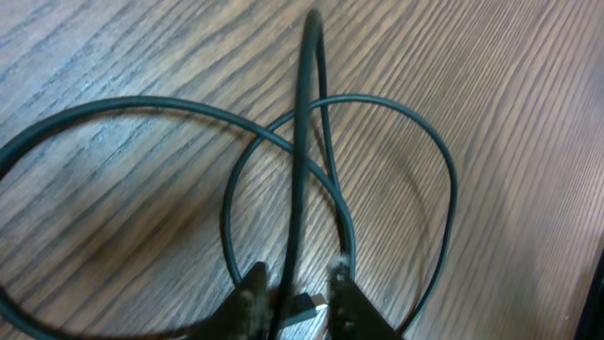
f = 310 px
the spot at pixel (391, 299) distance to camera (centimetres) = 17
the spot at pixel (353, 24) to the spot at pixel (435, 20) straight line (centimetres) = 7
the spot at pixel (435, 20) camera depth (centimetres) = 19
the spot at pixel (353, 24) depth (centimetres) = 17
